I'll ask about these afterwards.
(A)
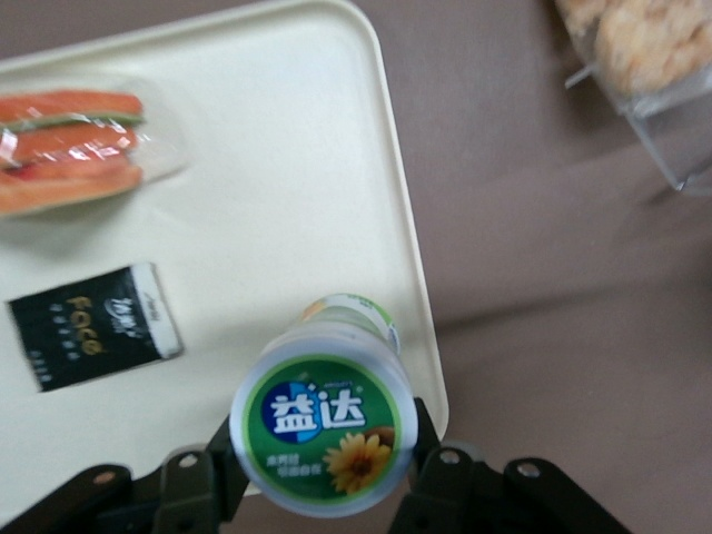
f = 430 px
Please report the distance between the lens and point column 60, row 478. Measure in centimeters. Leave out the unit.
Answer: 26.2
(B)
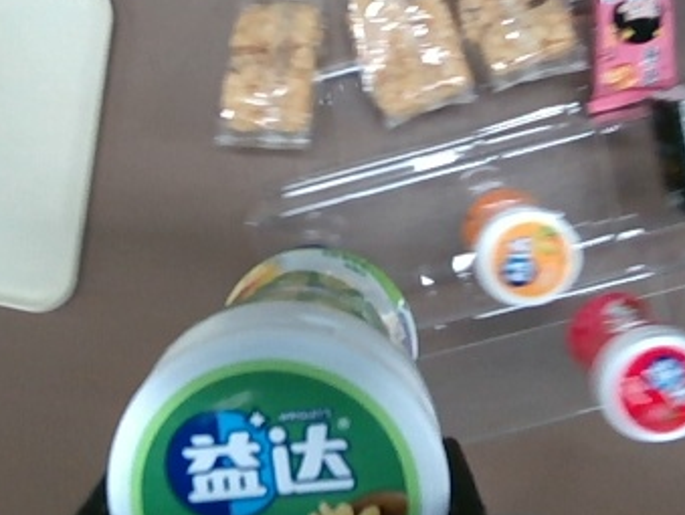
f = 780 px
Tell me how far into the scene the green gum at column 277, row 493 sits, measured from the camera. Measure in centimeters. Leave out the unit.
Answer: 12.5
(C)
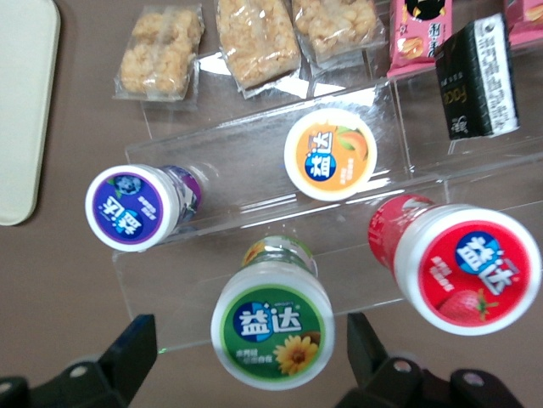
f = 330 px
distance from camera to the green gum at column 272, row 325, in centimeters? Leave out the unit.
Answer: 14.0
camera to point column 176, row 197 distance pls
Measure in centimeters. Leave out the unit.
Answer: 21.4
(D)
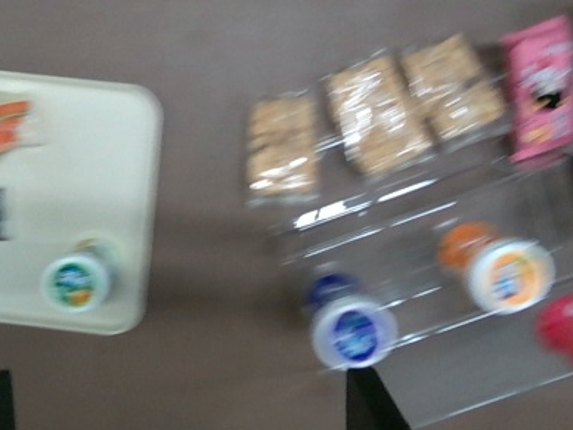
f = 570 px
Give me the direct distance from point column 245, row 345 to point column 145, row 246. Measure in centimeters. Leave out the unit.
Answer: 15.4
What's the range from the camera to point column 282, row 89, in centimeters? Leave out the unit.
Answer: 58.0
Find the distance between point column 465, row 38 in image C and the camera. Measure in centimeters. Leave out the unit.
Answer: 21.0
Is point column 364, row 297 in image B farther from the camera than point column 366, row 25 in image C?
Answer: no
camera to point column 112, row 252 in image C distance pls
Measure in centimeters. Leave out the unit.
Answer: 38.3
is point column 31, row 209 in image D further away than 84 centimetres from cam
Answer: no
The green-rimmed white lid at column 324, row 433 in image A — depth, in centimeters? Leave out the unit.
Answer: 12.2
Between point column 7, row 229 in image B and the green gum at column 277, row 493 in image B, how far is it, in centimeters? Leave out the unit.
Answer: 54.7
